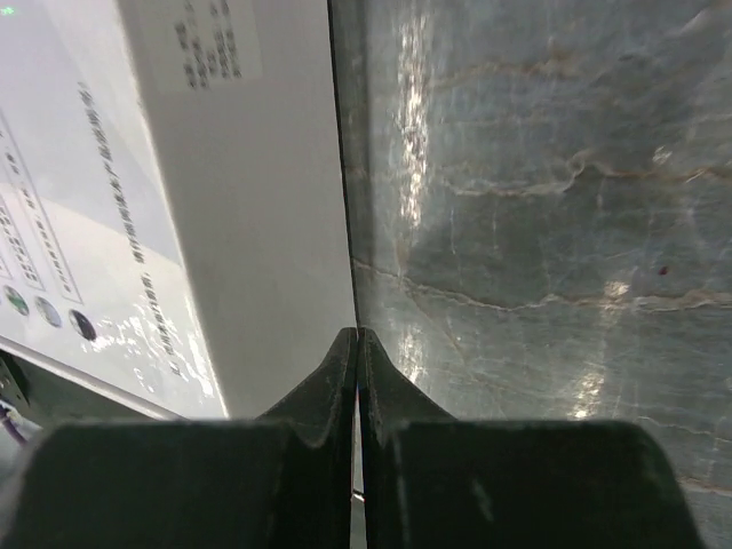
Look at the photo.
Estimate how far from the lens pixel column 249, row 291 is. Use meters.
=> 0.120m.
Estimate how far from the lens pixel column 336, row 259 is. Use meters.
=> 0.149m.
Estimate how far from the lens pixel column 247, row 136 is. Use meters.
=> 0.110m.
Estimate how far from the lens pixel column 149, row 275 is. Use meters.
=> 0.115m.
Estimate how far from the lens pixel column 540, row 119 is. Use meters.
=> 0.116m.
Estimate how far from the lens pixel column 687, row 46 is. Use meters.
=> 0.097m.
